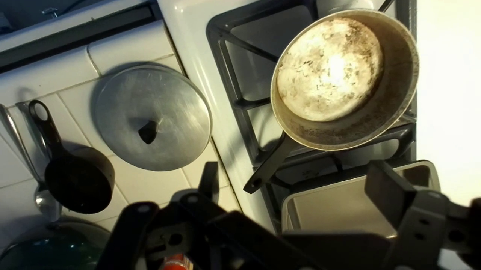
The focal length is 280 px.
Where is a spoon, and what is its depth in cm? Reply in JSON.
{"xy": [22, 146], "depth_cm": 40.3}
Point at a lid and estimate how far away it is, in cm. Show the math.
Pixel: (165, 101)
Endpoints: (132, 67), (173, 170)
Size in the image = sqrt((173 - 132)^2 + (170 - 67)^2) = 111 px
Physical size ≈ 15.5 cm
Depth = focal length * physical size / size in the image = 280 * 15.5 / 111 = 39.1 cm
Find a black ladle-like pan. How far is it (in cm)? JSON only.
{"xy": [79, 183], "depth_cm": 40.6}
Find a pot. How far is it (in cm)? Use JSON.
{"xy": [334, 71], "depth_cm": 35.0}
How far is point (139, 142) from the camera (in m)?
0.384
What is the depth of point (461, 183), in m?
0.485
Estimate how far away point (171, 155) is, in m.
0.399
